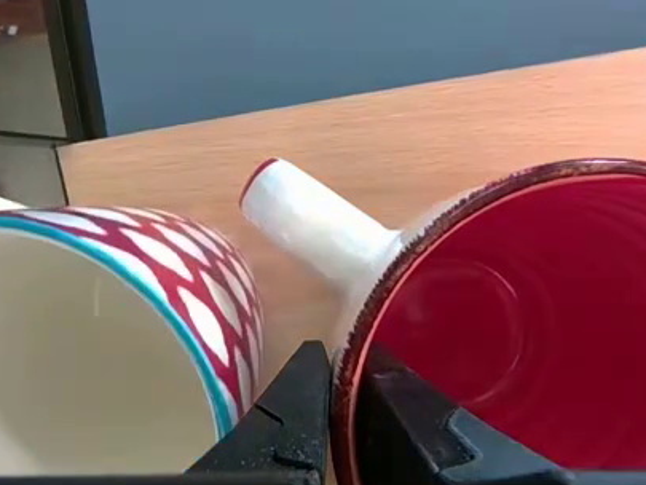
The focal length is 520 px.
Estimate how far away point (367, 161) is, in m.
0.193
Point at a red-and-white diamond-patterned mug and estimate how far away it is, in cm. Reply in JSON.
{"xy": [29, 342], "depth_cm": 14.1}
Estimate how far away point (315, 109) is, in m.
0.189
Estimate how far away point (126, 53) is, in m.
0.233
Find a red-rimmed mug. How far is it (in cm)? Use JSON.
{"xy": [589, 294], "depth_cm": 13.6}
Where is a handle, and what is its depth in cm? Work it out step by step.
Position in the image: (302, 214)
Opposite edges: (291, 255), (334, 193)
Size in the image = √((334 - 291)² + (255 - 193)²) = 75 px
Physical size ≈ 1.8 cm
Depth = focal length × physical size / size in the image = 520 × 1.8 / 75 = 12.5 cm
